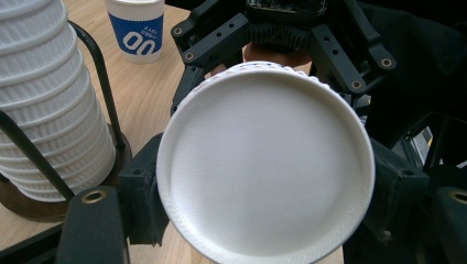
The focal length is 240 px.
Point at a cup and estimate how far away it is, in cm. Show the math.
Location: (134, 14)
Endpoints: (113, 31), (162, 31)
Apparent size = 162 - 113 = 49 px
True size ≈ 6.4 cm
Depth = focal length × true size / apparent size = 240 × 6.4 / 49 = 31.3 cm
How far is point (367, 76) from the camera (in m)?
0.136
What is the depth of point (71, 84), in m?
0.144
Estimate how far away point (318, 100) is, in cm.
6.6
